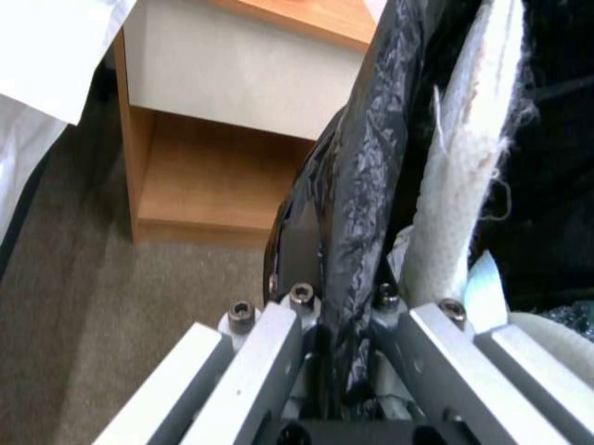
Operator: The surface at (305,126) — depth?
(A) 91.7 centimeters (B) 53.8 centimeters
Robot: (B)
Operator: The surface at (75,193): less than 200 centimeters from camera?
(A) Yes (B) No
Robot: (A)
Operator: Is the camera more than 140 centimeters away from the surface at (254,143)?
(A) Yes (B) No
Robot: (B)
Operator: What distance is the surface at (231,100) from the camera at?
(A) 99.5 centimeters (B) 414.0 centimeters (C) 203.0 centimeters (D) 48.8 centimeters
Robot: (D)
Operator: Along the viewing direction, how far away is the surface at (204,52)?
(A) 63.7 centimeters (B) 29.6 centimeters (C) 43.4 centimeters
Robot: (C)
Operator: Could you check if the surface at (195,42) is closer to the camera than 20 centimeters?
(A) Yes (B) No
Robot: (B)
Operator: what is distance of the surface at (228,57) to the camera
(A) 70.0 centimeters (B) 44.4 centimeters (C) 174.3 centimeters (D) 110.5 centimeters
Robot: (B)
